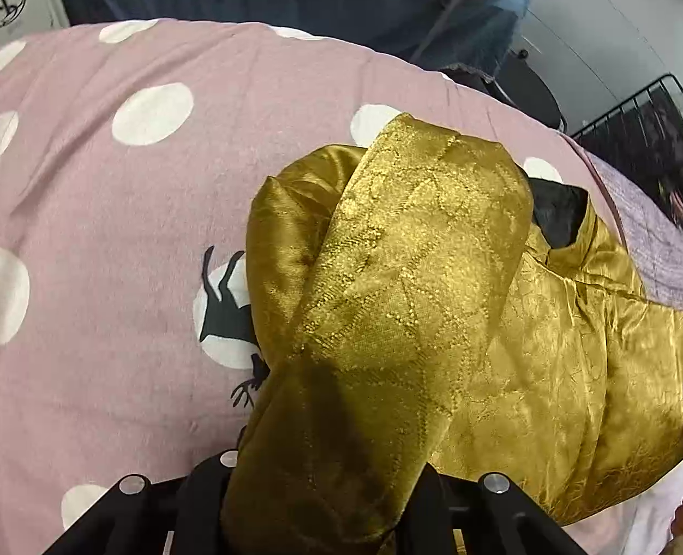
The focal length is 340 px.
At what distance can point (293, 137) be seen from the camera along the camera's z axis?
254mm

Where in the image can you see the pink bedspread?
(60, 246)

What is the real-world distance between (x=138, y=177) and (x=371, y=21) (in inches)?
23.05

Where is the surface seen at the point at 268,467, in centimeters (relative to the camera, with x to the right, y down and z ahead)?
(-1.6, 4.4, 6.7)

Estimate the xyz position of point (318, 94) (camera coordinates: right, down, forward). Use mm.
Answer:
(-18, -170, 273)

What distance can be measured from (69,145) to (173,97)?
0.334 ft

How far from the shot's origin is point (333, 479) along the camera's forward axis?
0.065 metres

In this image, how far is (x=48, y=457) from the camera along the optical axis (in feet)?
0.421

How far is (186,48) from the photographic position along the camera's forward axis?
249 millimetres

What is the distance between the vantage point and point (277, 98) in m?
0.260

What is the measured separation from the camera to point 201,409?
17.2 cm

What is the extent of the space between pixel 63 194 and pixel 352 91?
0.270 metres

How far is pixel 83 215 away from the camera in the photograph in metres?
0.190

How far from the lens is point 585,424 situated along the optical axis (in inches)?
8.83

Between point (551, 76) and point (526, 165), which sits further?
point (551, 76)

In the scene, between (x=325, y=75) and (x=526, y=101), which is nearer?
(x=325, y=75)

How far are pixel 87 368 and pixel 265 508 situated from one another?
174 mm
